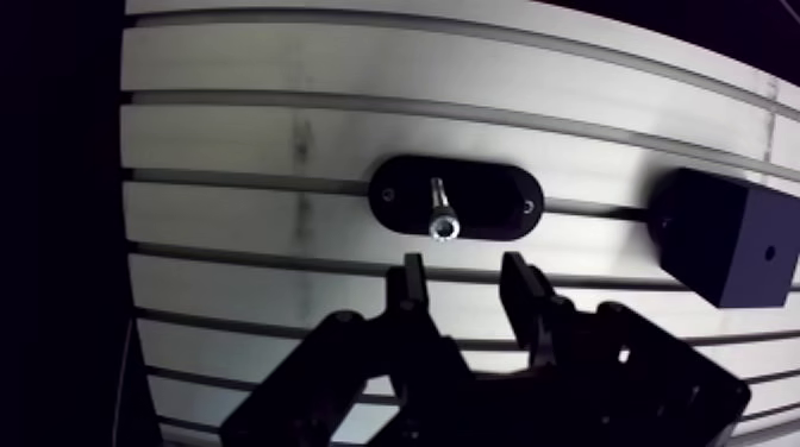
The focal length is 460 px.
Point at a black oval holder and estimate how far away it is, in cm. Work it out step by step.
Pixel: (495, 196)
Edge pixels: (368, 191), (542, 205)
Size in the image = √((542 − 368)² + (205 − 191)²) = 175 px
True size ≈ 10.4 cm
Distance from the camera = focal length × true size / size in the image = 460 × 10.4 / 175 = 27.3 cm
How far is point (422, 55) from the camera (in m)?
0.247
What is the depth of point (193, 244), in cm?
27.6
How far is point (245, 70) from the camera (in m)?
0.248
